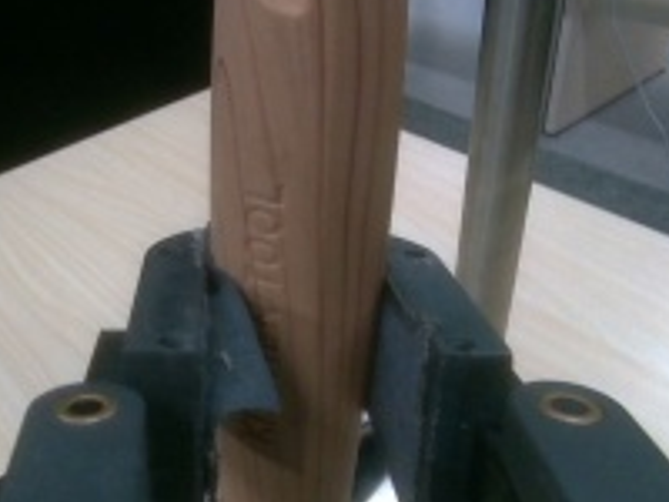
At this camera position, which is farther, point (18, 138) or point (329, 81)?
point (18, 138)

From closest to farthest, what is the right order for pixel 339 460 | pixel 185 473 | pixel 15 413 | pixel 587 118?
1. pixel 185 473
2. pixel 339 460
3. pixel 15 413
4. pixel 587 118

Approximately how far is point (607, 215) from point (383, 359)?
0.475 m

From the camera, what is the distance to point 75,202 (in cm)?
55.1

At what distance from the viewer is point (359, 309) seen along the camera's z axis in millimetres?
92

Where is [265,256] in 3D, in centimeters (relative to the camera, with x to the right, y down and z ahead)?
(-0.9, 0.1, 8.8)

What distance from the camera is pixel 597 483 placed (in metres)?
0.064

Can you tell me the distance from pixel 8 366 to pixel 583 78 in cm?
176.4

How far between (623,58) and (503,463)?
2070mm

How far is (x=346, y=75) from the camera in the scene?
8.0 cm

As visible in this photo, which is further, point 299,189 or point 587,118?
point 587,118

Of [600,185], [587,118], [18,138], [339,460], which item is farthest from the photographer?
[587,118]

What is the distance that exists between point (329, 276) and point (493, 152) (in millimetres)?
143

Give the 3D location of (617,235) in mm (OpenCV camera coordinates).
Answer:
(183, -10, 514)

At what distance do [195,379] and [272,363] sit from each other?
0.79 inches

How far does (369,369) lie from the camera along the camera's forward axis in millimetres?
97

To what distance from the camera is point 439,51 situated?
2.277 m

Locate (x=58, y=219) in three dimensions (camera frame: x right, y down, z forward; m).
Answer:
(-0.212, -0.024, 0.534)

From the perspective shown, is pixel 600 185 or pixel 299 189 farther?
pixel 600 185

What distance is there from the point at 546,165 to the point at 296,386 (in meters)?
1.857

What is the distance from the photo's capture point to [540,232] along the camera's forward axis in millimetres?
520

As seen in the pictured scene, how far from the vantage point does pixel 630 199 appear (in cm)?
175.1

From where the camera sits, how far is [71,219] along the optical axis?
1.751ft
